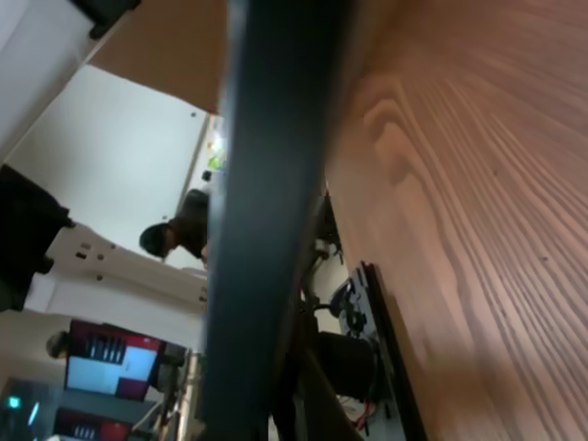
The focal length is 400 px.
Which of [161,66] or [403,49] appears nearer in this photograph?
[403,49]

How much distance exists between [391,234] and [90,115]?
259.2 cm

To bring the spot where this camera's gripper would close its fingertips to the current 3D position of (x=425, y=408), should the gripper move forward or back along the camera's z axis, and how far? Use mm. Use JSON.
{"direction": "back", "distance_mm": 30}

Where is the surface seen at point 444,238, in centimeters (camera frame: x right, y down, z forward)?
(15.8, 1.9, 42.4)

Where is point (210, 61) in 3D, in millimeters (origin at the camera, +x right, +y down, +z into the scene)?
(-153, -289, 717)

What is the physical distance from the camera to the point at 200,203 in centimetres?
272.0

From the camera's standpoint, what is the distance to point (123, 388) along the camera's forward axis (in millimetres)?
1732

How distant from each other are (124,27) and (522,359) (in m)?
0.75

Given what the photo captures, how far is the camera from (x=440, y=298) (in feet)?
1.33

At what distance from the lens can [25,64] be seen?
0.19 metres

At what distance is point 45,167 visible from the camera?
264.3 centimetres

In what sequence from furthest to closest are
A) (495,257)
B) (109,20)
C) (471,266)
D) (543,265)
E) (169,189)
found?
(169,189), (471,266), (495,257), (543,265), (109,20)

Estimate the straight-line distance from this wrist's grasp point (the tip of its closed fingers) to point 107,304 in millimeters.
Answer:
269

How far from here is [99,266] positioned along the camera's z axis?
0.31m

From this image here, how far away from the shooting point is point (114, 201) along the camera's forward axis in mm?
2789

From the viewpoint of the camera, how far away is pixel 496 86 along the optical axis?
41.1cm

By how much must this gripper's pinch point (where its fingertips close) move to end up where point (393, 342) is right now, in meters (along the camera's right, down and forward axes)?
(0.115, 0.102, 0.354)

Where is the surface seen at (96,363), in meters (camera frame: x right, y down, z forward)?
(-0.817, 0.589, 1.607)

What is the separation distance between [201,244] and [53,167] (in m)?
1.14

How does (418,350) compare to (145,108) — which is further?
(145,108)

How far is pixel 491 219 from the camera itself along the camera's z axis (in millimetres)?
369

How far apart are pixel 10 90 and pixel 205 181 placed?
236.5cm

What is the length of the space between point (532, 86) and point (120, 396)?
6.422 ft

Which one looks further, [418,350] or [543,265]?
[418,350]

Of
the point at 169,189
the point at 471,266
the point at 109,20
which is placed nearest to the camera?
the point at 109,20

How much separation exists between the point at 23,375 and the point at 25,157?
1.91 meters

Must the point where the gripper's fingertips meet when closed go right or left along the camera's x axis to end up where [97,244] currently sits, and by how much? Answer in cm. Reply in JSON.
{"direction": "left", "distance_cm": 16.1}
